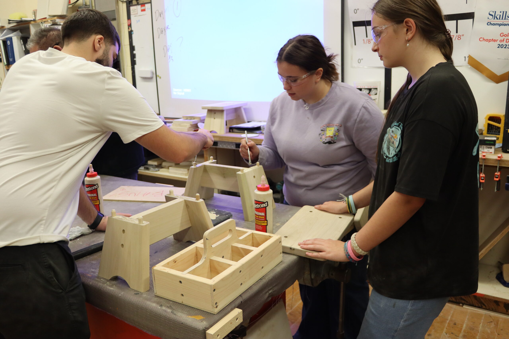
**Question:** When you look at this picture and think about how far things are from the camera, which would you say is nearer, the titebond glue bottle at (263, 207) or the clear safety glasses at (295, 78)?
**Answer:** The titebond glue bottle

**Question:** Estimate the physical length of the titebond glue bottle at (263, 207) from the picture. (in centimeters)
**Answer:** ~19.6 cm

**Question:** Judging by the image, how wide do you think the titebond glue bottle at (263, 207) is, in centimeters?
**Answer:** ~6.1 cm

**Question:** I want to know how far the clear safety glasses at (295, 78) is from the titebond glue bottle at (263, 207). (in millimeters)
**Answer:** ~641 mm

